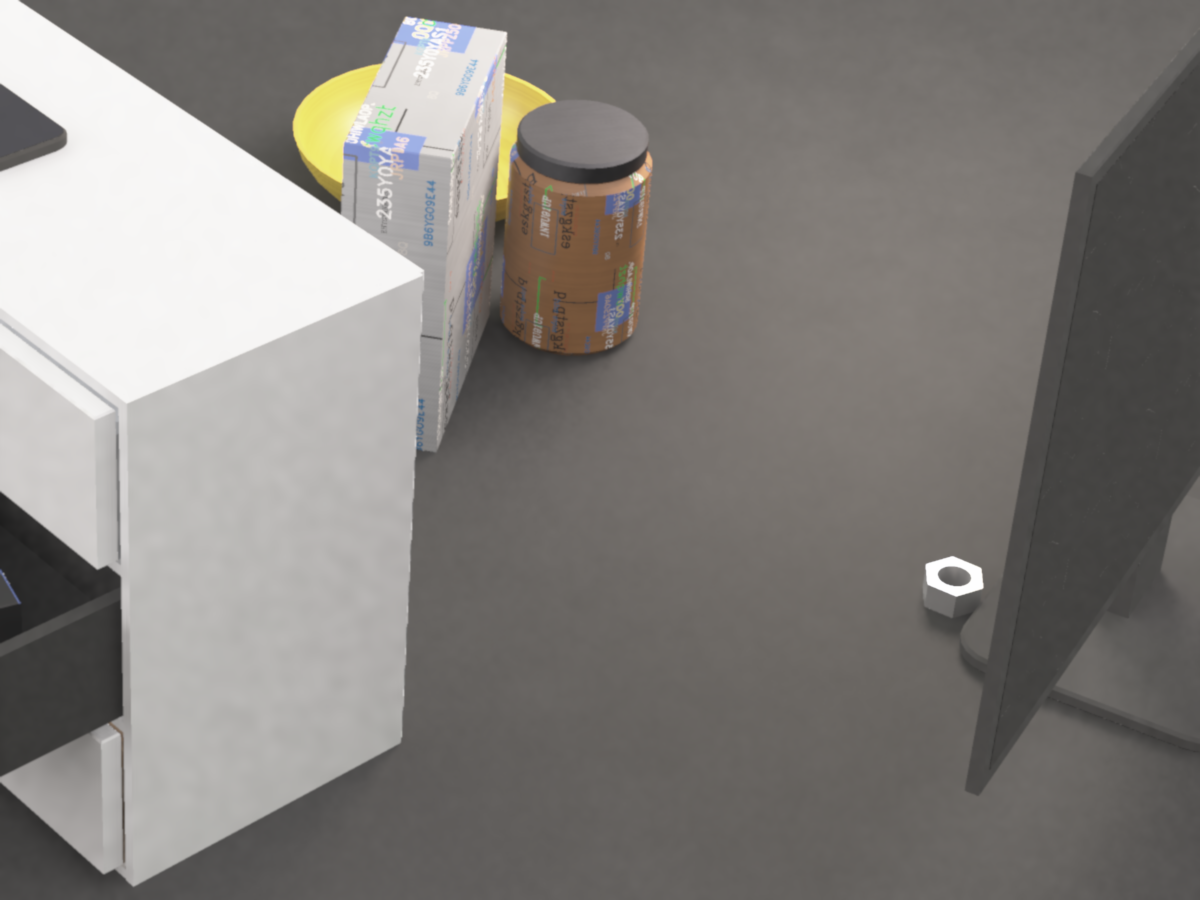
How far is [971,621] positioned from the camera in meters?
1.933

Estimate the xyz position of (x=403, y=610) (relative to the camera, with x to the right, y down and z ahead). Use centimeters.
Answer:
(-10.4, 8.5, 177.0)

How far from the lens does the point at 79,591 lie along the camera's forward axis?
5.710 feet

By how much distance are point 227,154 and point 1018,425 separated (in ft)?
2.012

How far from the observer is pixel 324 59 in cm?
243.1

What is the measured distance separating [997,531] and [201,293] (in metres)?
0.602

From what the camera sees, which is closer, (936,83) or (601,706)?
(601,706)

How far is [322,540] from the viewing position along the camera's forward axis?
5.557 ft

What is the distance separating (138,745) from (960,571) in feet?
1.761

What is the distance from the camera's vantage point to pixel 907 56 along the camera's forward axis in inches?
98.31

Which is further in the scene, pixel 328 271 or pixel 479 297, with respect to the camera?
pixel 479 297

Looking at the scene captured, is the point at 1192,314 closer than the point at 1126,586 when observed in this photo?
Yes

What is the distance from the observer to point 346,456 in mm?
1675

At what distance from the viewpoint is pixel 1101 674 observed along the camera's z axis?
1.902m

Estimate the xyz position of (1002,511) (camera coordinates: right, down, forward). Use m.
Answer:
(0.245, 0.037, 2.039)

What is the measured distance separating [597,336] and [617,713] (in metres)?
0.349

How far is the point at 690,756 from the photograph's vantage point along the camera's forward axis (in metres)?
1.834
